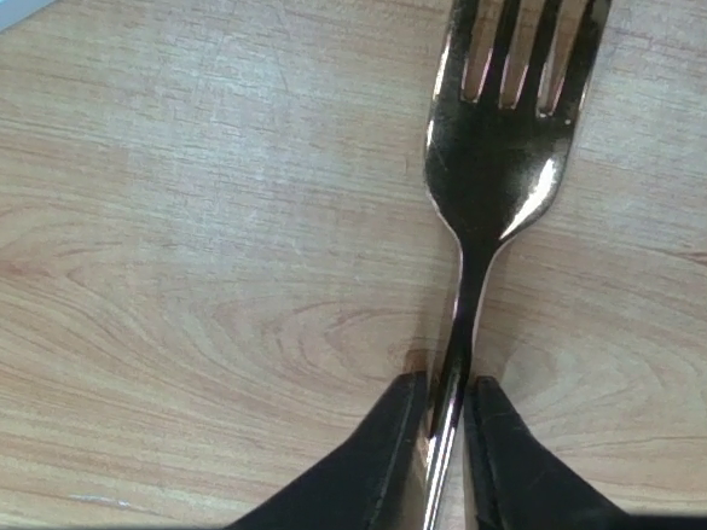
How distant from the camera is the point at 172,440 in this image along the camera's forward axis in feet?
0.536

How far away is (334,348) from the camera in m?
0.149

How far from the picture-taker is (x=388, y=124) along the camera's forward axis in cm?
12.9

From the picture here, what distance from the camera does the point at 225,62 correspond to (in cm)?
12.8

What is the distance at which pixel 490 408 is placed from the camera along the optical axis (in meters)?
0.120

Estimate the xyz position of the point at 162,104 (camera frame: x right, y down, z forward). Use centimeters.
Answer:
(-3.0, -2.6, 13.3)

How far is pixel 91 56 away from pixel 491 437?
8.7 centimetres

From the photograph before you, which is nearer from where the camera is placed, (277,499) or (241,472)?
(277,499)

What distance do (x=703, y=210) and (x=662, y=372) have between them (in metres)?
0.033

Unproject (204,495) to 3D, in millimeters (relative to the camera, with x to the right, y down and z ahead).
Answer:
(-31, 50, 169)

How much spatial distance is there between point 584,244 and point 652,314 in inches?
0.76

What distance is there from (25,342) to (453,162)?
0.296ft

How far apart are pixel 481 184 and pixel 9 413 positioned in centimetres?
10.7

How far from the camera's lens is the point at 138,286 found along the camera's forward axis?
148 millimetres

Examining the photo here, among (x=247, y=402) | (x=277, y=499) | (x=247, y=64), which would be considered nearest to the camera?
(x=277, y=499)

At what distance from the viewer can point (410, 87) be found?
4.96 inches

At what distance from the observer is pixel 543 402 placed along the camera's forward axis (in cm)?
14.8

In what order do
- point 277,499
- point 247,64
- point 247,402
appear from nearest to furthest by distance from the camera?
point 277,499, point 247,64, point 247,402

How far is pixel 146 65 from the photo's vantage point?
13.0 cm

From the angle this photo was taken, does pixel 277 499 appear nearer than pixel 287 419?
Yes

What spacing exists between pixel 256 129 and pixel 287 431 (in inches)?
2.44

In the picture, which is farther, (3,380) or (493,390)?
(3,380)

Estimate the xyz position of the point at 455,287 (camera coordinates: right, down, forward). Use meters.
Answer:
(0.019, 0.004, 0.140)
